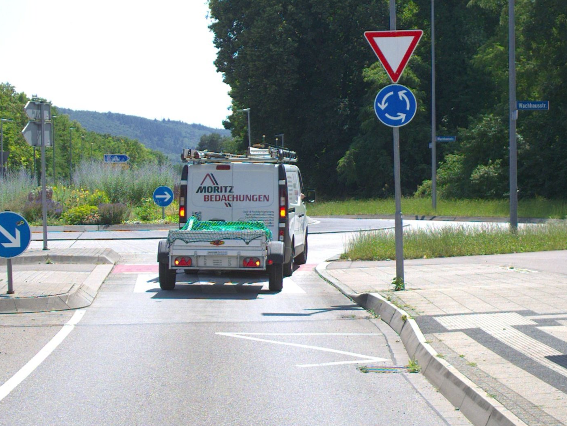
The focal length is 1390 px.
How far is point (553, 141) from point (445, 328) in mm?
51160

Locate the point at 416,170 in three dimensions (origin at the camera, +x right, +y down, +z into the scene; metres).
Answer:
(7.36, -2.32, 77.42)

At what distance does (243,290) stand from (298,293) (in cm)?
88

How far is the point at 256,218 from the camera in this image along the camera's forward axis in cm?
2257

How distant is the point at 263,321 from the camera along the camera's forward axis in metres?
16.5

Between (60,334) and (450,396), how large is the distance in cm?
543

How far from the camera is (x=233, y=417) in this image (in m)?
9.67

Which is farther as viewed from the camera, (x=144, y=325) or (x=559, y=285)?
(x=559, y=285)

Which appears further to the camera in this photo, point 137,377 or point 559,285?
point 559,285

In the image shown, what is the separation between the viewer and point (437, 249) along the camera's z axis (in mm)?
27950

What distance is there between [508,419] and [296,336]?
6480 millimetres

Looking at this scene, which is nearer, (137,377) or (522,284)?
(137,377)

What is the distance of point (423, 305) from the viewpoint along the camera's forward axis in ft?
53.9

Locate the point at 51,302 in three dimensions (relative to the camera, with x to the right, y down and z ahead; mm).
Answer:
(-2891, 1105, 17346)

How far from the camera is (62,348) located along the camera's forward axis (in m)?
13.5

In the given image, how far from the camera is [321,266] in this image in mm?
26060

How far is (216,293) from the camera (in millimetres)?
20170

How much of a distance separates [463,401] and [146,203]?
1297 inches

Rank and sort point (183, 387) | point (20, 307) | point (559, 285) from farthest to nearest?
point (559, 285) > point (20, 307) > point (183, 387)

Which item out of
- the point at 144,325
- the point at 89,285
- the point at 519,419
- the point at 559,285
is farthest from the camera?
the point at 89,285

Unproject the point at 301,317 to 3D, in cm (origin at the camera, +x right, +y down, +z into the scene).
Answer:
(22, 127, 1701)

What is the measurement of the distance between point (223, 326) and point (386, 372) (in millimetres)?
3860

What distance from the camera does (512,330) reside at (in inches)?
539
